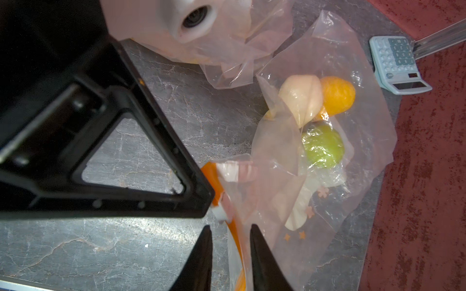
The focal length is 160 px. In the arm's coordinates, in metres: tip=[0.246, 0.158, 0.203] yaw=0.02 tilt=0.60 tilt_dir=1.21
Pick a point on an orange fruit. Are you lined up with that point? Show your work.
Orange fruit: at (337, 94)
Spot straight below the gripper: (204, 184)
Error right in the image: about 0.227 m
Error up in the image: about 0.149 m
Image right, in the arm's axes = (cos(yaw), sin(yaw)) = (cos(0.02), sin(0.02)) = (1.000, 0.020)
Image up, in the arm's axes = (-sin(yaw), cos(yaw)) = (-0.020, 1.000)
Move = error right * image right + error up * image up = 0.227 * (1.000, 0.020) + 0.149 * (-0.020, 1.000) = (0.224, 0.154) m
Goal = tip + move = (0.246, 0.158) + (0.224, 0.154) = (0.470, 0.312) m
Length of the move = sqrt(0.224^2 + 0.154^2) = 0.272 m
Lined up (within 0.02 m)? 0.272 >= 0.02, so no
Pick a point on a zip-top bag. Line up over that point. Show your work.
Zip-top bag: at (358, 176)
Spot straight below the gripper: (204, 184)
Error right in the image: about 0.350 m
Error up in the image: about 0.005 m
Image right, in the arm's axes = (cos(yaw), sin(yaw)) = (cos(0.02), sin(0.02)) = (1.000, 0.020)
Image up, in the arm's axes = (-sin(yaw), cos(yaw)) = (-0.020, 1.000)
Move = error right * image right + error up * image up = 0.350 * (1.000, 0.020) + 0.005 * (-0.020, 1.000) = (0.350, 0.012) m
Goal = tip + move = (0.246, 0.158) + (0.350, 0.012) = (0.596, 0.170) m
Length of the move = sqrt(0.350^2 + 0.012^2) = 0.350 m
Lined up already (within 0.02 m)? 0.350 >= 0.02, so no
